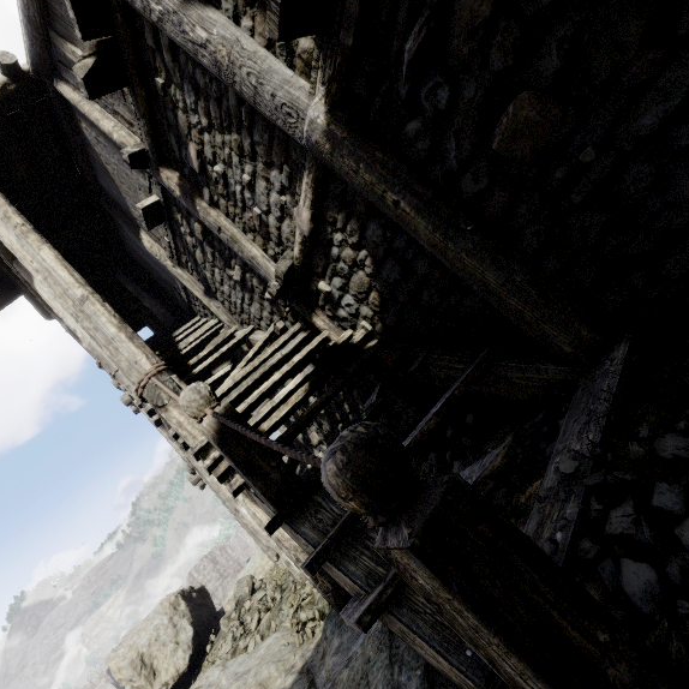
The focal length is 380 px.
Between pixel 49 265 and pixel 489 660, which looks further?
pixel 49 265

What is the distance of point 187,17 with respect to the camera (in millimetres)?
3313

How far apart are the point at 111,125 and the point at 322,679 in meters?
7.46

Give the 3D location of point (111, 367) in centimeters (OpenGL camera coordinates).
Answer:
(-407, -41, -664)

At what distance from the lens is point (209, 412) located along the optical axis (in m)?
2.92

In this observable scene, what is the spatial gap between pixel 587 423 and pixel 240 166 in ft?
13.6

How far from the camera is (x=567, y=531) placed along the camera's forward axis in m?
1.84

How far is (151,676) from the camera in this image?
8.18 metres

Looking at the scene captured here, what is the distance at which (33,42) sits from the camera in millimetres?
5683

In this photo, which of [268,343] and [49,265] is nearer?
[49,265]

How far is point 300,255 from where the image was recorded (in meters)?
4.42

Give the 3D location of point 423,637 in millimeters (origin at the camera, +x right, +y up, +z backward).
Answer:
(360, -1350, -1733)

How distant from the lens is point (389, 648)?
8.35ft

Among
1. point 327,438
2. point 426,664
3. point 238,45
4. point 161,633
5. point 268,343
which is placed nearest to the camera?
point 426,664

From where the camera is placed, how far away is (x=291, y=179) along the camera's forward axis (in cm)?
382

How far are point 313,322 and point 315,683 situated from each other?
3.80 meters

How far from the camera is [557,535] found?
1880 millimetres

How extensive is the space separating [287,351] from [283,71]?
3.05 meters

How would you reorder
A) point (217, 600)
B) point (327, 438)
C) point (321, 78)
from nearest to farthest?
point (321, 78) < point (327, 438) < point (217, 600)

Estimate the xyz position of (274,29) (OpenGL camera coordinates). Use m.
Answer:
(-0.43, 1.90, -2.38)

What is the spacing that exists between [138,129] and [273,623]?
24.7ft

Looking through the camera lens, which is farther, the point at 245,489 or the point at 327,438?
the point at 327,438

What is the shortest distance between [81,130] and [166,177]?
282 cm
